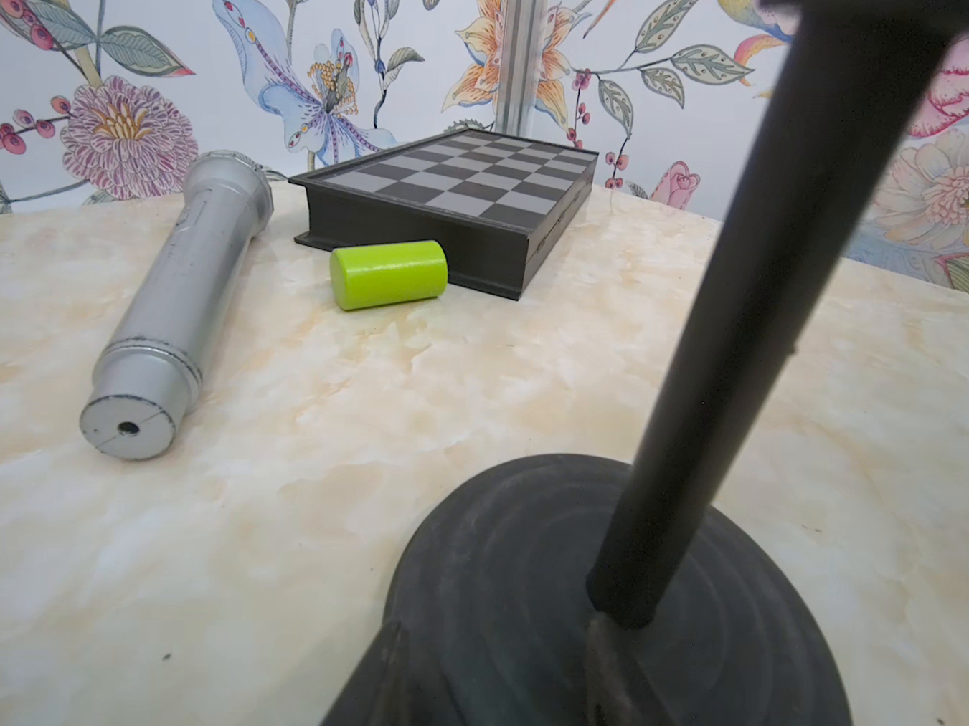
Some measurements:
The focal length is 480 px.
Must the jaws be moved left so they line up with the green cylinder at 374,272? Format: JSON
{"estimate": true}
Figure out whether the smooth black pole at 861,64 lies left or right of the hand. Format: JSON
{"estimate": "right"}
Please find the distance between the chessboard box at 493,251 and the gripper's fingertips. (Unit: cm) Roughly is fine. Format: JSON
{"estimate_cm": 22}
Moving forward 8cm along where it's aimed, does the hand stay short of the green cylinder at 374,272? Format: JSON
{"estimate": true}
Tell me the sideways offset of the silver microphone at 154,359 relative to the end effector. (Unit: cm) Roughly is fine. Format: JSON Positive means right.
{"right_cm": -11}
How much does the wrist need to advance for the fingertips to be even with the silver microphone at 154,359 (cm)? Roughly is fine. Format: JSON
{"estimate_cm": 8}
